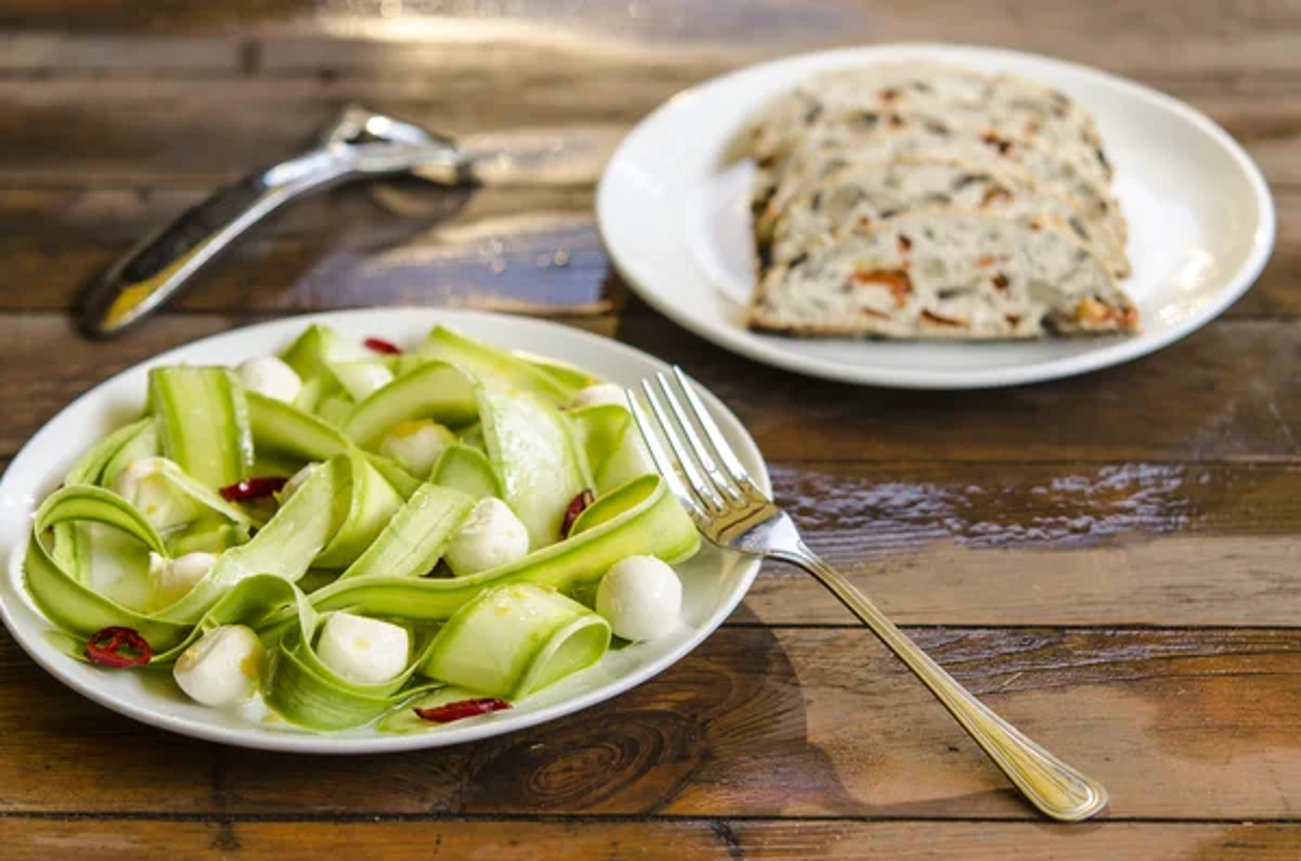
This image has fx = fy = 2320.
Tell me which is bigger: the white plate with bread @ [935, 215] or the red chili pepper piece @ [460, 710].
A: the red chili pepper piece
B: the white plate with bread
B: the white plate with bread
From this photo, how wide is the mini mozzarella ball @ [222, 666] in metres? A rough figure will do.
0.02m
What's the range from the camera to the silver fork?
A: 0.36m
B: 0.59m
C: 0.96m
B: 0.59m
